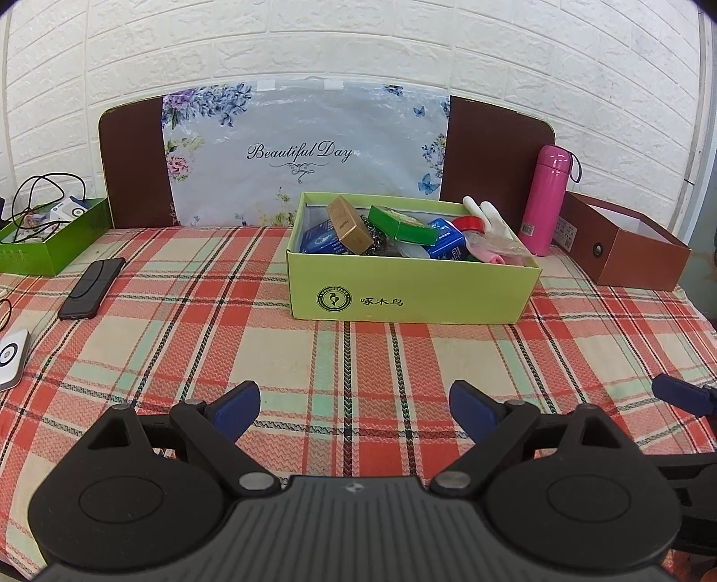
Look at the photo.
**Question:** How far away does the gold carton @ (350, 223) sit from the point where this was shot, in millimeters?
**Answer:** Around 339 millimeters

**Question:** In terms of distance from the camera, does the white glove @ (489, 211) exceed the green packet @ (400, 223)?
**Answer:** Yes

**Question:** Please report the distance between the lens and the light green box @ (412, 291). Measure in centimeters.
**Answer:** Around 34.7 centimeters

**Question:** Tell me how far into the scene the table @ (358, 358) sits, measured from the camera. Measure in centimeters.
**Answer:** Around 32.8 centimeters

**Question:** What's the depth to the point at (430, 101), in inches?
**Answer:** Around 17.7 inches

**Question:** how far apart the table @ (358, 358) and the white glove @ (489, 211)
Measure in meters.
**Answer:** Around 0.275 meters

